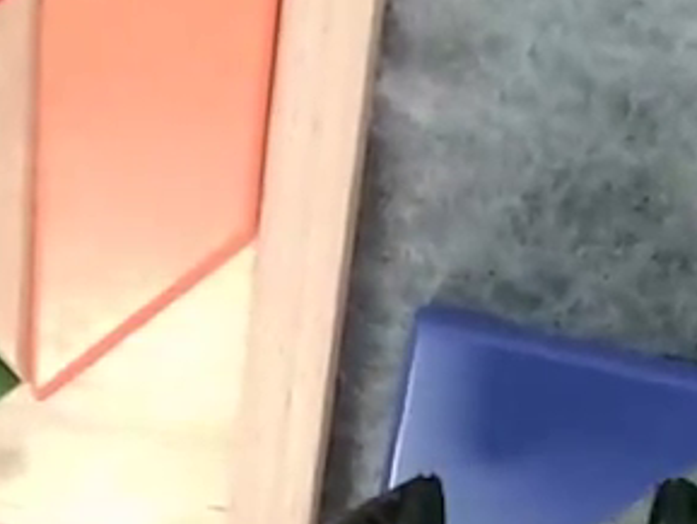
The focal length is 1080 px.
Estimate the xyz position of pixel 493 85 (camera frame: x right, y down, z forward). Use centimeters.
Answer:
(1.7, -2.1, 13.1)

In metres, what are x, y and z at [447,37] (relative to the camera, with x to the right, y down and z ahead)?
(0.012, -0.026, 0.130)

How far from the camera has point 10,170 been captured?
13.3cm

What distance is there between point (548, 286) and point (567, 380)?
1.3 centimetres

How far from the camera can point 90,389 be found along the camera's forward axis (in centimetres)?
14.5

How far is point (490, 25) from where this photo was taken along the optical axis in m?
0.13

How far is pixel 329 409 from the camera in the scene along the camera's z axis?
5.46 inches

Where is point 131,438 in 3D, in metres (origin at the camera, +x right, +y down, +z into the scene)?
(-0.028, 0.023, 0.145)

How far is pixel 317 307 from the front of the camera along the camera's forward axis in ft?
0.43

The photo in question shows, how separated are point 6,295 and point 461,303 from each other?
5.3 cm

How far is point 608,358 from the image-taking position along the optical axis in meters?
0.13

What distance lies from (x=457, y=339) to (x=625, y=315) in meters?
0.02

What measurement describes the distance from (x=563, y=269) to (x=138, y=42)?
5.5 cm

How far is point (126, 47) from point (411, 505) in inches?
2.33

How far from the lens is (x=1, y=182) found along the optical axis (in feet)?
0.44

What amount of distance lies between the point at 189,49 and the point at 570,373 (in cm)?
5.7

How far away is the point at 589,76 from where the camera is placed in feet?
0.42

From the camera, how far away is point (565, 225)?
0.13 metres
